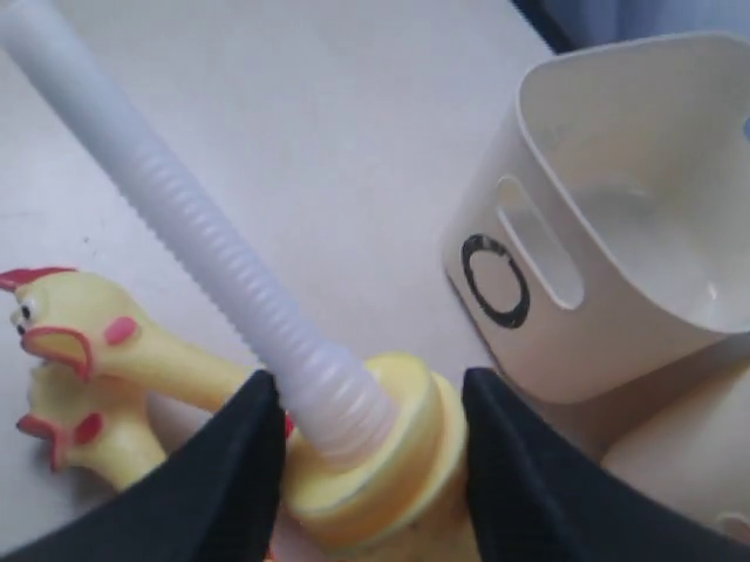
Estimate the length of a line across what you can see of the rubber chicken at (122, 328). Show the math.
True size ≈ 3.8 cm
Opposite edges: (99, 375), (136, 303)
Size in pixels = √((136 − 99)² + (375 − 303)²) = 81 px
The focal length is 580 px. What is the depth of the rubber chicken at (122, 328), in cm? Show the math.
Distance = focal length × true size ÷ size in pixels = 580 × 3.8 ÷ 81 = 27.2 cm
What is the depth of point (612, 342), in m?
0.297
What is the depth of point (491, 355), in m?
0.392
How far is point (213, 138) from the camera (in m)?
0.429
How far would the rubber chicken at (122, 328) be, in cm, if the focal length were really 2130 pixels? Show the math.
Distance = focal length × true size ÷ size in pixels = 2130 × 3.8 ÷ 81 = 99.9 cm
